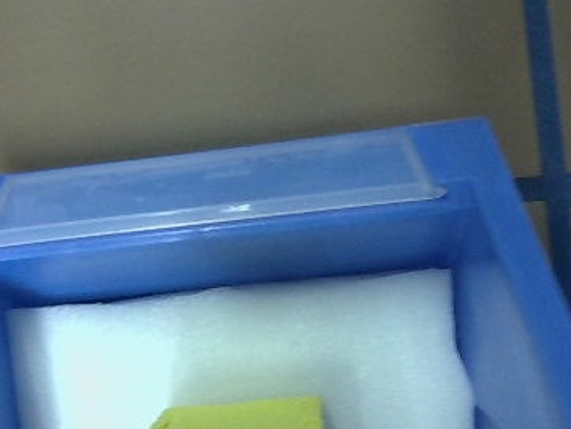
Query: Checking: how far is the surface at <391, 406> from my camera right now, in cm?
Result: 27.2 centimetres.
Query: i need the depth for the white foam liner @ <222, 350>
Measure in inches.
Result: 10.9 inches.
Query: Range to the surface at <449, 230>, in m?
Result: 0.248 metres.
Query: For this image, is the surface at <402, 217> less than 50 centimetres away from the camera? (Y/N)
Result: Y.
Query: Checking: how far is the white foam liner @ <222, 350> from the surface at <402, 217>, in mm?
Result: 88 millimetres.
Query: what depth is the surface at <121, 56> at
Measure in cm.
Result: 31.0 centimetres.
